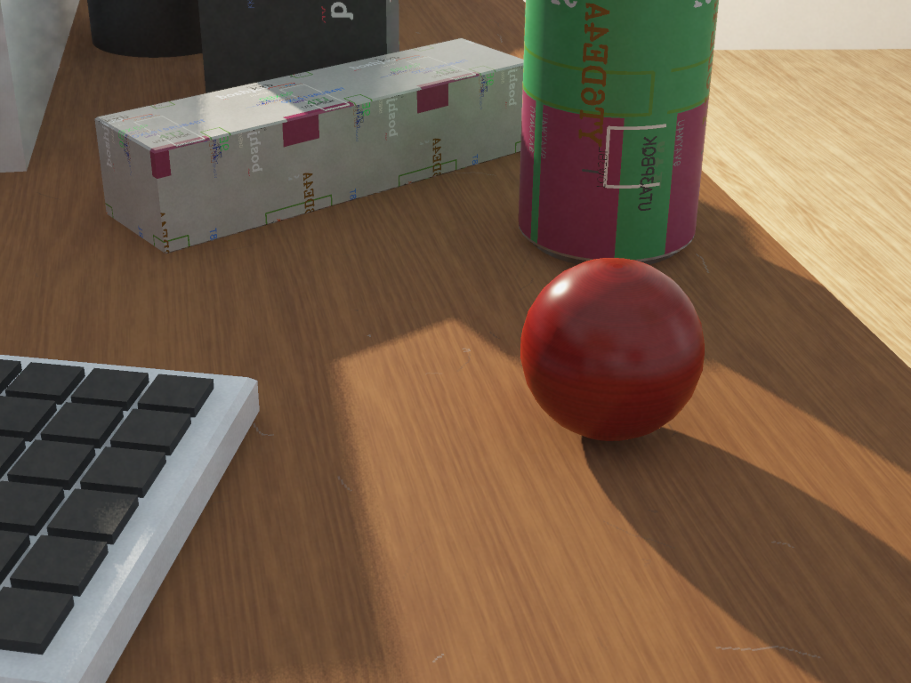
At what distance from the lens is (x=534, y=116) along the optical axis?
0.465 m

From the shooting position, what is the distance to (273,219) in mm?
508

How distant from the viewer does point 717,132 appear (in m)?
3.005

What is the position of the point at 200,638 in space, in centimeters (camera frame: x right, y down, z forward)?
(-5.8, 6.7, 30.1)

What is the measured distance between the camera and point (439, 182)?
0.548 meters

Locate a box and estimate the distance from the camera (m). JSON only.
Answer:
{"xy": [306, 140], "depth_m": 0.504}

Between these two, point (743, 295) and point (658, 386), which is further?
point (743, 295)

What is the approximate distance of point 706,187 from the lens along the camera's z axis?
54.6 centimetres

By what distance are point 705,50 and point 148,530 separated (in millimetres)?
252

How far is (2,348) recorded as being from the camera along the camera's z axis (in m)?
0.421

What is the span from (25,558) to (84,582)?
1.6 centimetres

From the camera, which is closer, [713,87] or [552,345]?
[552,345]

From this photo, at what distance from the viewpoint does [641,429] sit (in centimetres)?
35.8

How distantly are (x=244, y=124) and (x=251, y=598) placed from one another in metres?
0.228

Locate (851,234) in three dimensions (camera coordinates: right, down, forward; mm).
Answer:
(746, -202, 2506)

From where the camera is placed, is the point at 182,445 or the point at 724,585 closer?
the point at 724,585

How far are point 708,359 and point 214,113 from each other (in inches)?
8.26

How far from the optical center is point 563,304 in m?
0.353
